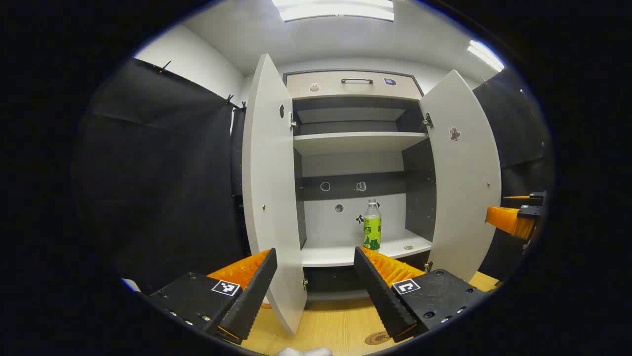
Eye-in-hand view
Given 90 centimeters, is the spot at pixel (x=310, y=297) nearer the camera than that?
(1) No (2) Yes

(2)

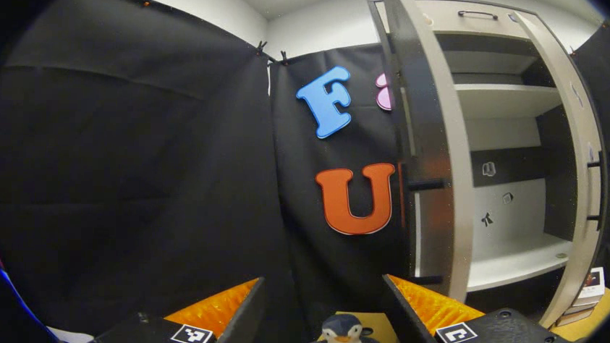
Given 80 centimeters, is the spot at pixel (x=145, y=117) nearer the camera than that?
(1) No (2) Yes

(2)

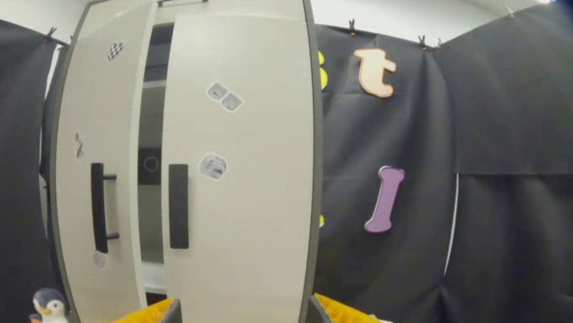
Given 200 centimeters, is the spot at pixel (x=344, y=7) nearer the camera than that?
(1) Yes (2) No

(1)

